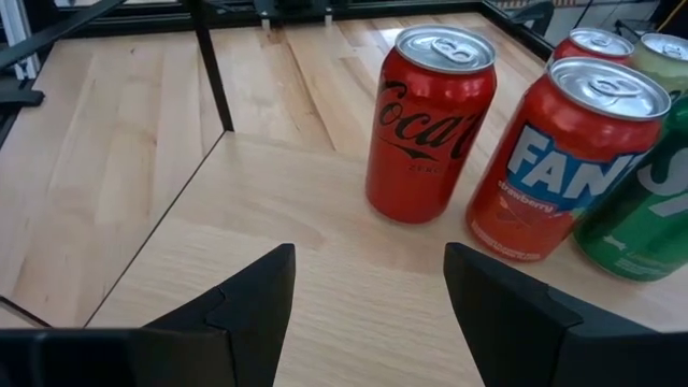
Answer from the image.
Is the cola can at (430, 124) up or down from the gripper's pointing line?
Up
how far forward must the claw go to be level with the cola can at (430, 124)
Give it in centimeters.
9.5 centimeters
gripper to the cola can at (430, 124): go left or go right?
Right
